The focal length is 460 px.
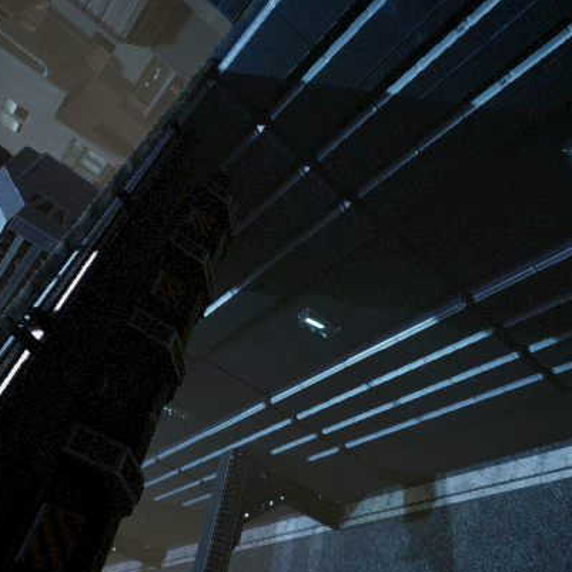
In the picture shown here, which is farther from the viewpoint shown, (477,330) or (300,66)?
(477,330)

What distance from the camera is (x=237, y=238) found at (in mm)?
8302

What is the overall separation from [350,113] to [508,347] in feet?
19.5

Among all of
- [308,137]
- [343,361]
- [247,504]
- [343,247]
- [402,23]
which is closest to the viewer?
[402,23]

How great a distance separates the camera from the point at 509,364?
31.8 feet

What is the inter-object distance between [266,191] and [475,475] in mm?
10538

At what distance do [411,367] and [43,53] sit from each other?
2154 centimetres

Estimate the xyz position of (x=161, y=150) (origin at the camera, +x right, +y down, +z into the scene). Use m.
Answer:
(-1.71, -1.89, 6.23)

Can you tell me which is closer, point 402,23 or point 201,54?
point 402,23

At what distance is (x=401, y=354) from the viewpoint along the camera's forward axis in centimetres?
996

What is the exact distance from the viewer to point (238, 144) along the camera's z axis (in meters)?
7.10

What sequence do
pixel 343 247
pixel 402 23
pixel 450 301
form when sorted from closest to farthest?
1. pixel 402 23
2. pixel 343 247
3. pixel 450 301

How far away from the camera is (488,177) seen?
274 inches

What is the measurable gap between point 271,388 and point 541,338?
6.39 meters

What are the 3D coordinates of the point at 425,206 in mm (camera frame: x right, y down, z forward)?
(2321, -1336, 7485)

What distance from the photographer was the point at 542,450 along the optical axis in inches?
477

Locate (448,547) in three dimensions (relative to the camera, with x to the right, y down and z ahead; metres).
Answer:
(4.39, 6.99, 12.69)

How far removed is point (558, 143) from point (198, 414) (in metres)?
11.2

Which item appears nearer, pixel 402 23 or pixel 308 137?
pixel 402 23

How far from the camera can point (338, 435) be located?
12843 millimetres

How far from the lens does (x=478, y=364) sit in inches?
396

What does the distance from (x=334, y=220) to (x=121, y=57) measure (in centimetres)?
1772

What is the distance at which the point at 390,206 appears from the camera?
24.1 ft
